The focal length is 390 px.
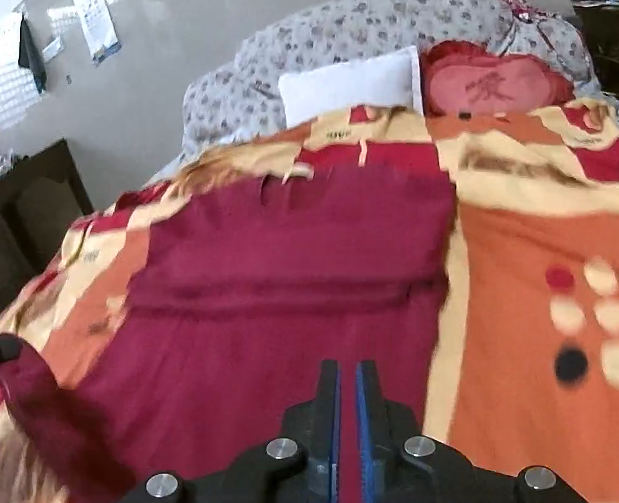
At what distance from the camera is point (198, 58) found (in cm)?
142.3

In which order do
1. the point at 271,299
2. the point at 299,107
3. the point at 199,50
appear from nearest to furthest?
the point at 271,299 → the point at 299,107 → the point at 199,50

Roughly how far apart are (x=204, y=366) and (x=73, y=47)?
6.287 ft

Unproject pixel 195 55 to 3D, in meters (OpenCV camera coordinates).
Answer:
(-0.487, -0.816, 1.418)

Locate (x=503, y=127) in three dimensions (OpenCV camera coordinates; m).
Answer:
(0.339, -0.225, 0.599)

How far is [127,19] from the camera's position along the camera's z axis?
1.354 meters

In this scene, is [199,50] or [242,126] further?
[199,50]

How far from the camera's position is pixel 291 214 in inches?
18.52

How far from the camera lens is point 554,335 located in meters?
0.255

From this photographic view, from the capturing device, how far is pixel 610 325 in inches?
9.06

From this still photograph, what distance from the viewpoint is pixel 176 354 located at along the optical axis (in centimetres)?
34.9

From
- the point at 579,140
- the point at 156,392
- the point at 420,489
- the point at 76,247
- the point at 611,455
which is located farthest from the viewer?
the point at 76,247

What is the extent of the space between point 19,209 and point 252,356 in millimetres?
2439

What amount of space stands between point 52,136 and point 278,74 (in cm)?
147.2

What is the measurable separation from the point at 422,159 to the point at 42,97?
205.7 centimetres

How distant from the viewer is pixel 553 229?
34.2cm

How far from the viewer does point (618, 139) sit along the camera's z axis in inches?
18.72

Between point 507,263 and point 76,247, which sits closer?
point 507,263

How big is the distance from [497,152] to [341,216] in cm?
30.0

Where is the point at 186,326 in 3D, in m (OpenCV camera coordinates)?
(-0.128, 0.077, 0.382)

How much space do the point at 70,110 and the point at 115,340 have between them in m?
1.815

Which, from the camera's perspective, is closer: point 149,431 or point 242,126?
point 149,431

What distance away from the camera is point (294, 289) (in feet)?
1.220
